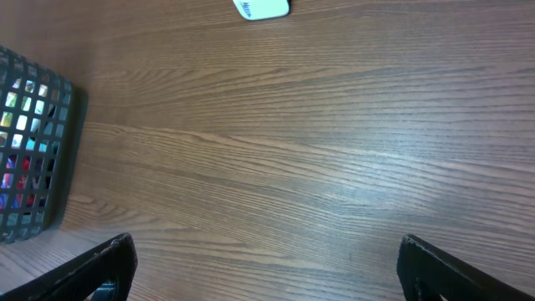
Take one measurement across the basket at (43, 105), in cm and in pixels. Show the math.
Physical size ≈ 33.2 cm
Edges: (43, 67), (43, 230)
Apparent size = 230 − 67 = 163 px
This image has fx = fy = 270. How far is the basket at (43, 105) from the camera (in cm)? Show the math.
Distance = focal length × physical size / apparent size = 270 × 33.2 / 163 = 55.0 cm
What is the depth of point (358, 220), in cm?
35.8
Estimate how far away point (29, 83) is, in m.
0.507
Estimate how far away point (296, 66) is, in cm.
43.3
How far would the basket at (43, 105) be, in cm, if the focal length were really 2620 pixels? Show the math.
Distance = focal length × physical size / apparent size = 2620 × 33.2 / 163 = 533.6 cm
